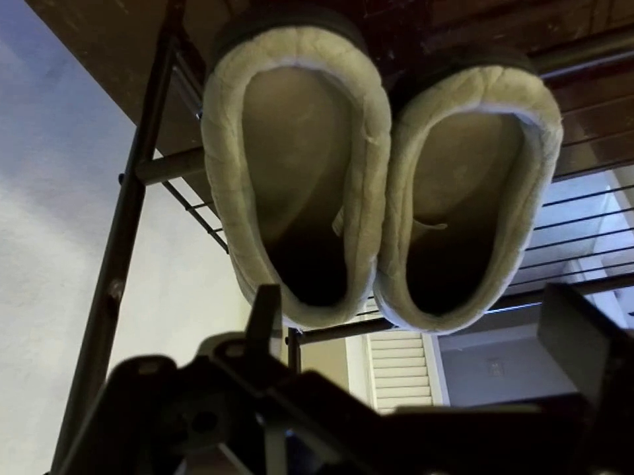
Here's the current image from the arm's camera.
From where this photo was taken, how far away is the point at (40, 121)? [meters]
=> That's 0.684 meters.
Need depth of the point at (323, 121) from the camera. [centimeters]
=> 23.0 centimeters from the camera.
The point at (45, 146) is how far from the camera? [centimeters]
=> The camera is 68.3 centimeters from the point at (45, 146).
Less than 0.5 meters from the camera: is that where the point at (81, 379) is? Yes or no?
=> yes
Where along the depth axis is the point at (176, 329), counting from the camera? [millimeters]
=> The point at (176, 329) sits about 912 millimeters away.
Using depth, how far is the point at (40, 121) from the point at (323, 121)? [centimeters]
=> It comes to 60.8 centimeters.
